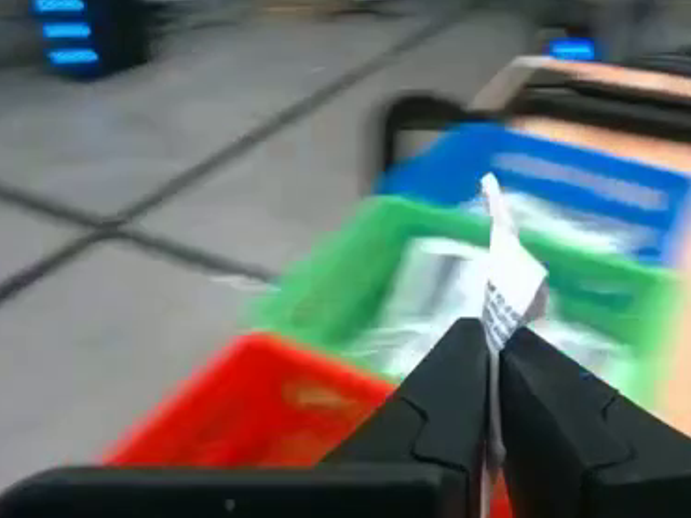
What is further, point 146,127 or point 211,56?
point 211,56

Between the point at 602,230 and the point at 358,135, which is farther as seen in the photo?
the point at 358,135

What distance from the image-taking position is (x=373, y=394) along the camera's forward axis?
21.4 cm

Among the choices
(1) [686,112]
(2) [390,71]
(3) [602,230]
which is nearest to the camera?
(3) [602,230]

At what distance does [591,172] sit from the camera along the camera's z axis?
0.357m

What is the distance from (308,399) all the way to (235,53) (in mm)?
3668

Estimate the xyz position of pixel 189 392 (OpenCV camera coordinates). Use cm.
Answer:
(-5.2, 4.5, 21.6)

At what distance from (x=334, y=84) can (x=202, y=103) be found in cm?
66.1

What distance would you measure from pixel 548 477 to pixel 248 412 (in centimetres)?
18.2

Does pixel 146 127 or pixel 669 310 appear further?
pixel 146 127

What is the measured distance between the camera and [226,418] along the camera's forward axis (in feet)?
0.756

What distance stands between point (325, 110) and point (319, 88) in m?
0.300

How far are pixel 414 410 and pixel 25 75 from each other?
3.822 meters

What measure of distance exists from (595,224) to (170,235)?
1803 mm

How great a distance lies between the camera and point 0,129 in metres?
2.790

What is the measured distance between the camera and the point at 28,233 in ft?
6.794

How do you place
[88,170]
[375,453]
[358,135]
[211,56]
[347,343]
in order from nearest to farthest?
[375,453], [347,343], [88,170], [358,135], [211,56]

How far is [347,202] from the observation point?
2141 mm

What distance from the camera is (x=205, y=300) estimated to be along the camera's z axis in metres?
1.727

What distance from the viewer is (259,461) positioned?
0.814 feet

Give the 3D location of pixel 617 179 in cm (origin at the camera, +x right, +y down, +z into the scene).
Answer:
(16.6, -4.8, 34.8)

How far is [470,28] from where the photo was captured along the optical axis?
395.1 cm

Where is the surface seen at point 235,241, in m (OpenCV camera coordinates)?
(-0.339, -0.057, 1.975)
